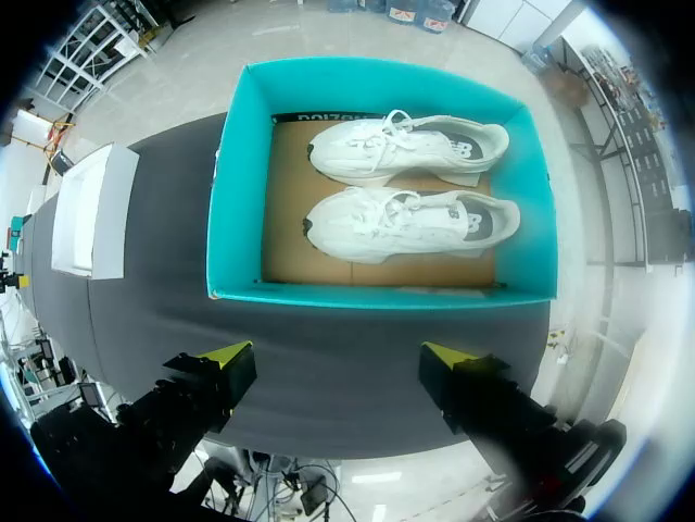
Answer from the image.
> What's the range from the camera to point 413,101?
approx. 25.9 cm
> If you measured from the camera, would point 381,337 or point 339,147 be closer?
point 339,147
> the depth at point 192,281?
approx. 34.6 cm
